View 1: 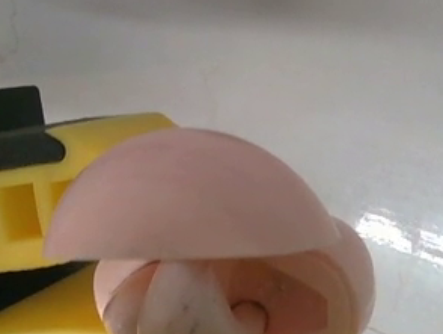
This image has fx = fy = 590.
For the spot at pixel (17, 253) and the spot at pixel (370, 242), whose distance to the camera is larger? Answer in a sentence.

As for the spot at pixel (17, 253) and the spot at pixel (370, 242), the farther away is the spot at pixel (370, 242).

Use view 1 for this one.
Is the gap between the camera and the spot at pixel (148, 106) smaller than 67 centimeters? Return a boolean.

True

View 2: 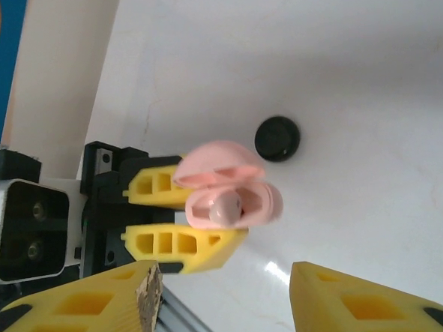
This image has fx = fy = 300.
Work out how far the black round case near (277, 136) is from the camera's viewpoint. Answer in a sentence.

The z-distance from the camera to the black round case near (277, 136) is 29.9 centimeters.

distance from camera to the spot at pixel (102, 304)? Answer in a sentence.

The range from the camera to the spot at pixel (102, 304) is 7.0 centimeters.

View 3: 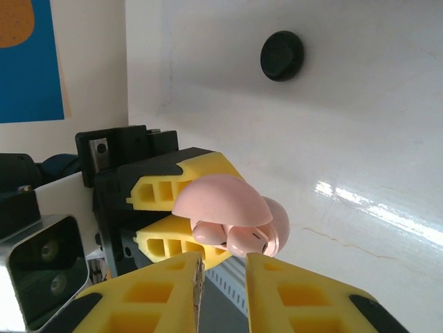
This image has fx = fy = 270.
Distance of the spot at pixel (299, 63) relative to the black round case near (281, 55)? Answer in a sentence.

A string stretched from the black round case near (281, 55) to the spot at pixel (299, 63) would measure 1.9 centimeters.

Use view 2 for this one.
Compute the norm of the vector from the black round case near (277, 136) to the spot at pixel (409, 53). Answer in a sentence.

The segment joining the black round case near (277, 136) and the spot at pixel (409, 53) has a length of 13.2 centimeters.

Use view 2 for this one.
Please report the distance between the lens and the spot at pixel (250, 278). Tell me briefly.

The depth of the spot at pixel (250, 278) is 32.3 centimeters.

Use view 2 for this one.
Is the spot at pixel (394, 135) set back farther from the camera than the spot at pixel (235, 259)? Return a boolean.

False

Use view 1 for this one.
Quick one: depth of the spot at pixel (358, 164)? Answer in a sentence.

The distance between the camera and the spot at pixel (358, 164) comes out to 26.2 centimeters.

